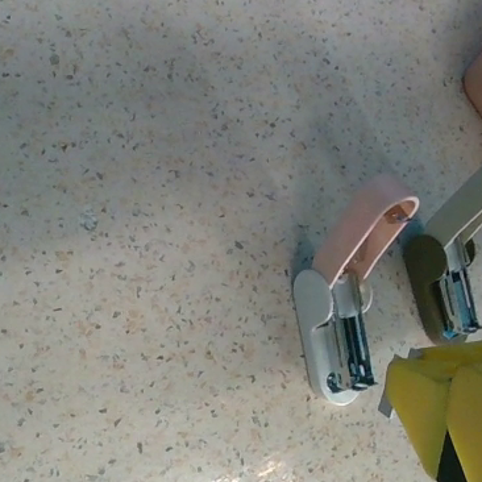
Tell me which way, left or right, the TCP should go for the stapler at column 333, row 295.
Answer: right
By how much should the gripper move forward to bring its tips level with the stapler at column 333, row 295 (m)?
Answer: 0.122 metres
